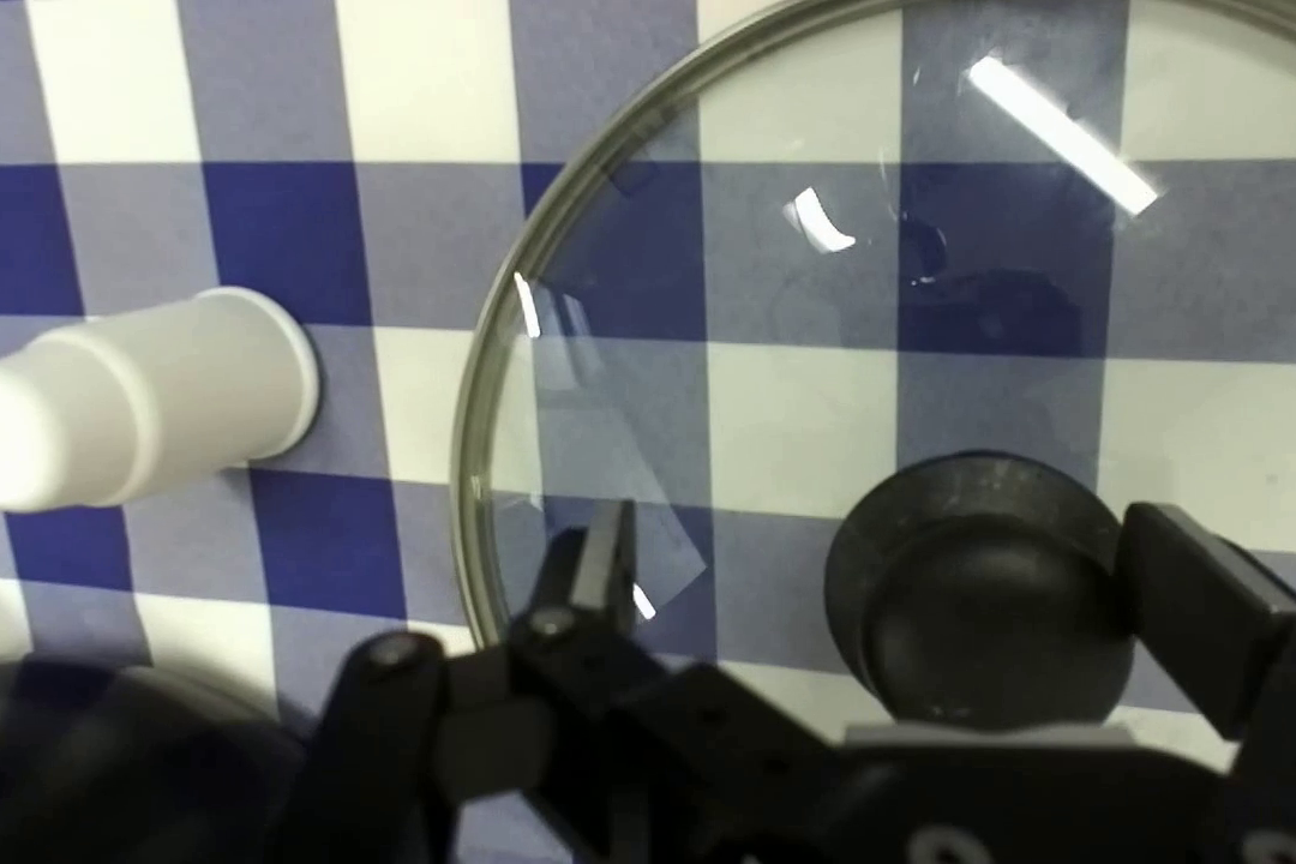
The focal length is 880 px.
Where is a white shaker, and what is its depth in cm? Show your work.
Location: (142, 402)
Endpoints: (101, 317), (153, 493)
Apparent size = √((153 - 101)² + (493 - 317)²) = 184 px
Physical size ≈ 4.0 cm
Distance from the camera = focal length · physical size / apparent size = 880 · 4.0 / 184 = 19.1 cm
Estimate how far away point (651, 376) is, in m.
0.21
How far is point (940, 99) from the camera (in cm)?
18.4
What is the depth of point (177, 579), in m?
0.26
